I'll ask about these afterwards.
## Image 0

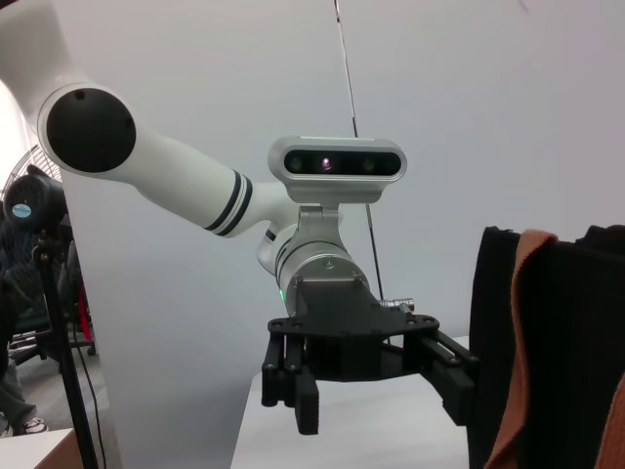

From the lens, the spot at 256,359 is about 84.7 centimetres away.
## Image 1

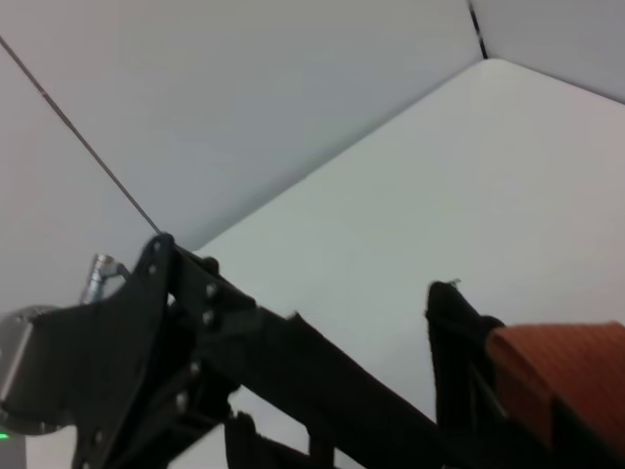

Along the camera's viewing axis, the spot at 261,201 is 72.9 centimetres out.
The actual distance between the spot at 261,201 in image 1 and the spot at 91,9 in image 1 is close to 26.6 centimetres.
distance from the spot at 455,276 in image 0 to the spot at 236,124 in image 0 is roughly 36.9 centimetres
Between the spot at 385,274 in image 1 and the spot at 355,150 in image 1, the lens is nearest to the spot at 385,274 in image 1.
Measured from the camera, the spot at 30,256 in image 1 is 65.6 centimetres away.
